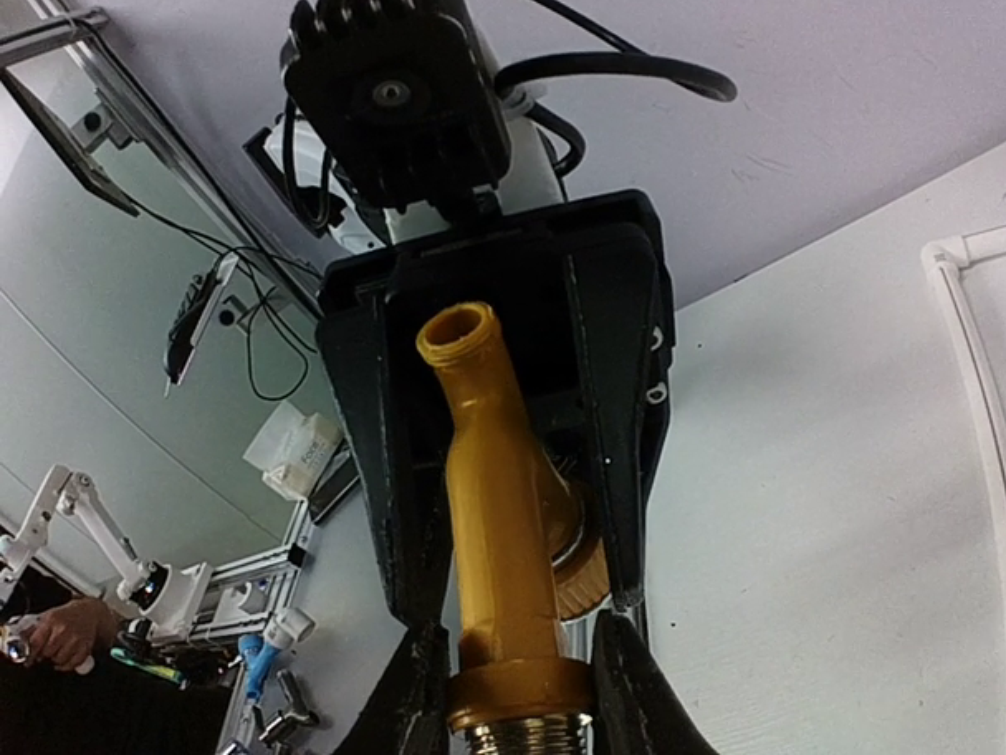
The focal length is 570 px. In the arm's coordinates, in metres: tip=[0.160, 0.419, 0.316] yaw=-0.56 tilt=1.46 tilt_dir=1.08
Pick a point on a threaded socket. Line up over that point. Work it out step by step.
Threaded socket: pixel (556, 734)
Where the gripper would land: (530, 643)
Offset right in the image ≈ 0.006 m
Offset up in the image ≈ -0.020 m
Image right, in the arm's axes = (cos(yaw), sin(yaw)) = (cos(-0.56), sin(-0.56)) = (0.847, -0.531)
Image up, in the arm's axes = (-sin(yaw), cos(yaw)) = (0.531, 0.847)
Move = offset right * image right + offset up * image up = 0.006 * (0.847, -0.531) + (-0.020) * (0.531, 0.847) = (-0.006, -0.020) m
Goal = tip + move = (0.160, 0.419) + (-0.006, -0.020) = (0.154, 0.399) m
Distance to move = sqrt((-0.006)^2 + (-0.020)^2) = 0.021 m
Lined up to begin with (within 0.02 m)? 0.021 >= 0.02, so no
